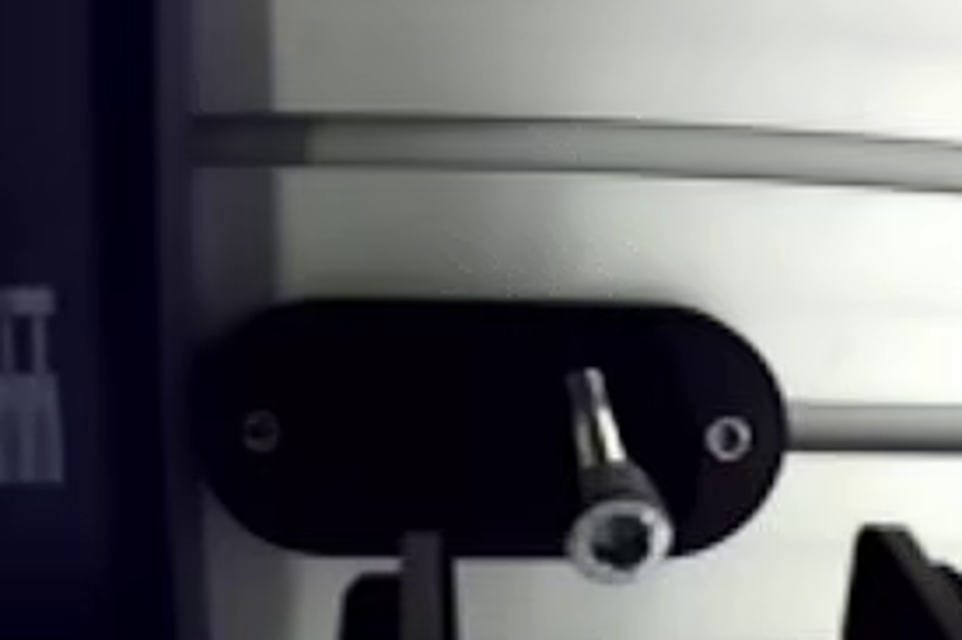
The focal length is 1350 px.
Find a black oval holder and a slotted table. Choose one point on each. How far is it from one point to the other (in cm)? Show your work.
Black oval holder: at (344, 431), depth ≈ 23.0 cm
Slotted table: at (697, 26), depth ≈ 22.7 cm
Difference across the image ≈ 9.5 cm
Depth difference = 23.0 - 22.7 = 0.3 cm
Straight-line distance = sqrt(difference across the image^2 + depth difference^2) = sqrt(9.5^2 + 0.3^2) = 9.5 cm
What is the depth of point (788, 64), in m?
0.23
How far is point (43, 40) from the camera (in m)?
0.22
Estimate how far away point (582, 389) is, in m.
0.22
